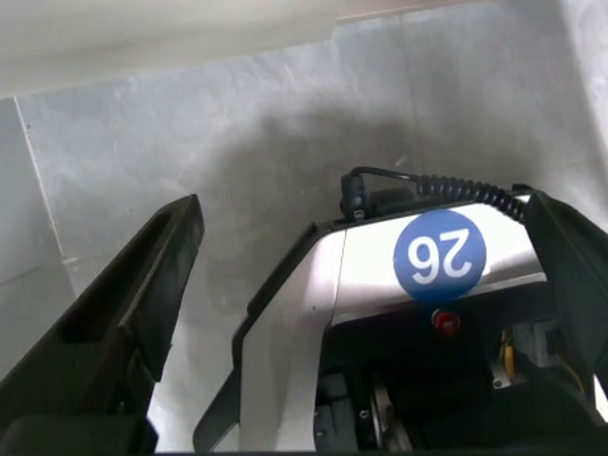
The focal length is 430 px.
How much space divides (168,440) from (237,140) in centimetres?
49.9

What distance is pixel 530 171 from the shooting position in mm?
666

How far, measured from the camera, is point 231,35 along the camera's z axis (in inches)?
16.87

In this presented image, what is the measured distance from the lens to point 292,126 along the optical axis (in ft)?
2.09

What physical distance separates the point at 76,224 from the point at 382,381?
48.8 cm

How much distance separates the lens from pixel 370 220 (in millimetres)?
430

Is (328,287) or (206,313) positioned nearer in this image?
(328,287)

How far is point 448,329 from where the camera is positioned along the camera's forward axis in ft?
1.43

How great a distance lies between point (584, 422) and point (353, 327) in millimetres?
214

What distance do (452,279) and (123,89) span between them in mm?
507

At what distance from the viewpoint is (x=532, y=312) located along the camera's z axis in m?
0.45

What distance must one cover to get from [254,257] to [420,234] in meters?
0.32

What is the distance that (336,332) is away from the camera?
0.44 metres

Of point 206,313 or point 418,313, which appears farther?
point 206,313

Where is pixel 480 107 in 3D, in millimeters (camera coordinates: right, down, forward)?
(272, -186, 646)

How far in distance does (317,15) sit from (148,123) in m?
0.32

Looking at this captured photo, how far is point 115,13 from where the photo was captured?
320 millimetres

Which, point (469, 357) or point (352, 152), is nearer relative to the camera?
point (469, 357)

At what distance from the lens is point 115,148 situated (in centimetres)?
63.0

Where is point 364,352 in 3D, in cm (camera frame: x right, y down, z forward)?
(6.3, 13.1, 45.0)

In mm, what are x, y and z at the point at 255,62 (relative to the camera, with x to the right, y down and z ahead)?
(-69, -236, 621)
